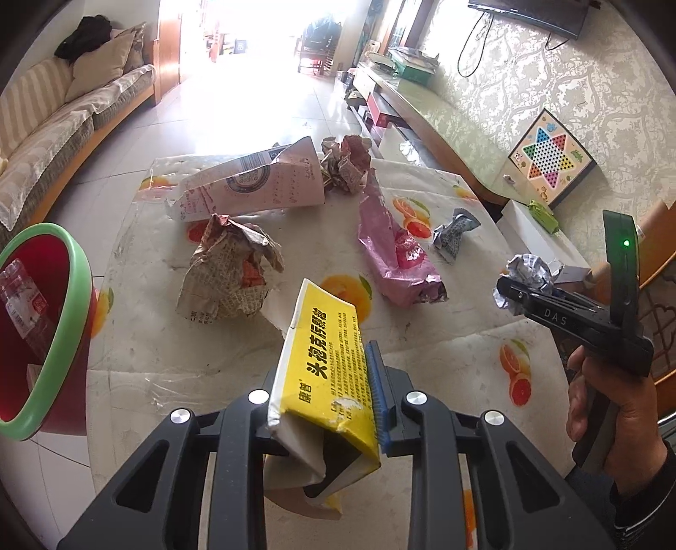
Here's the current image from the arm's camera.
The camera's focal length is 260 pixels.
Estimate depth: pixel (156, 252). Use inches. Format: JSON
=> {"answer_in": 8.1}
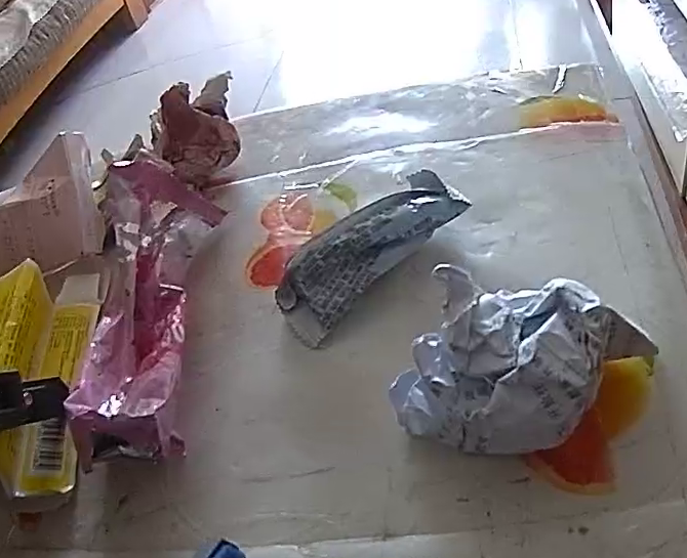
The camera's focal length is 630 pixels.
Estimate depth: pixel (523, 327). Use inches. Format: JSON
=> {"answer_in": 7.6}
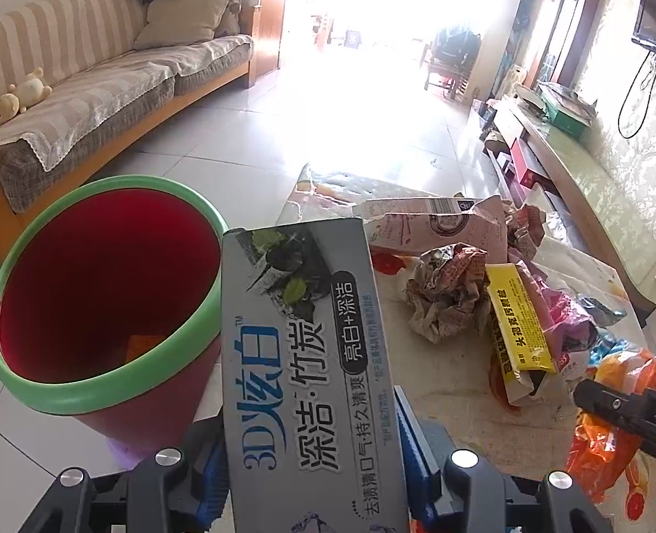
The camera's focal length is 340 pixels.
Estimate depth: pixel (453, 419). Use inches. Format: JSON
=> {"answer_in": 8.5}
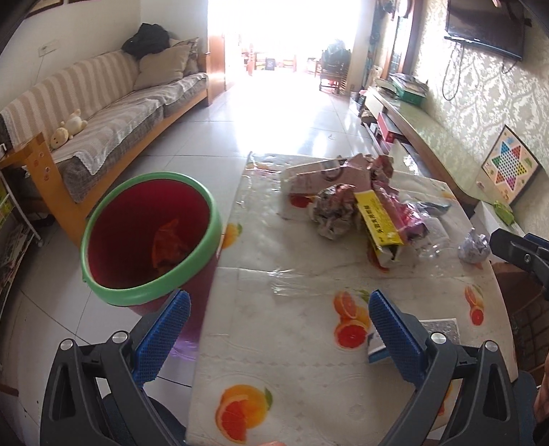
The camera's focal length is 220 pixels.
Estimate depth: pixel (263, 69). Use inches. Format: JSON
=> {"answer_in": 149.4}
